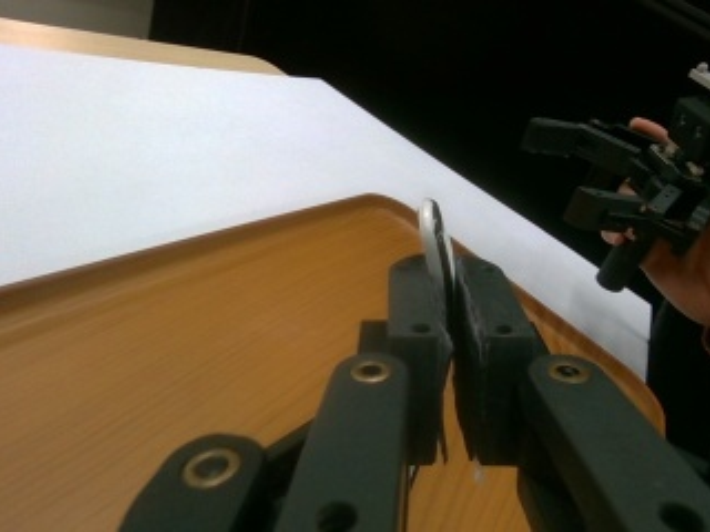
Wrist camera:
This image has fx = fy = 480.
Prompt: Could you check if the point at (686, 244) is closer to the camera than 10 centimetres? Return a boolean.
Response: False

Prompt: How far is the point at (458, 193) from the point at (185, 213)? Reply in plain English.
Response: The distance separating the point at (458, 193) and the point at (185, 213) is roughly 31.8 centimetres.

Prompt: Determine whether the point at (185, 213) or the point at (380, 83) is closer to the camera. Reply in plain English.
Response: Of the point at (185, 213) and the point at (380, 83), the shallower in depth is the point at (185, 213).

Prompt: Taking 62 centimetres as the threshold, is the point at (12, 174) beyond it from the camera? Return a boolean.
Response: False

